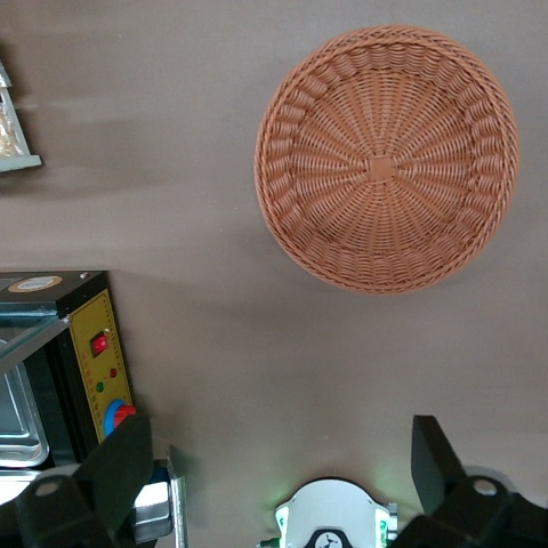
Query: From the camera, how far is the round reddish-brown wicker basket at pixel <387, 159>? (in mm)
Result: 531 millimetres.
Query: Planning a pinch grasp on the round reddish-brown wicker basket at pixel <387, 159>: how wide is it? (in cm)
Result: 28.8 centimetres.
